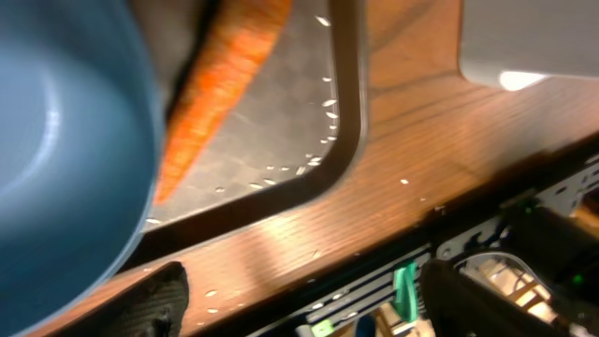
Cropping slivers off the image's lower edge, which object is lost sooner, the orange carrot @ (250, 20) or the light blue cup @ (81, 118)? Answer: the light blue cup
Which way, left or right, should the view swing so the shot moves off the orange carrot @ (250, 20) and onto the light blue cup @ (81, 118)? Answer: left
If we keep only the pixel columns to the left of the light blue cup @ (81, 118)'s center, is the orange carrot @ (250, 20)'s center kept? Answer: no
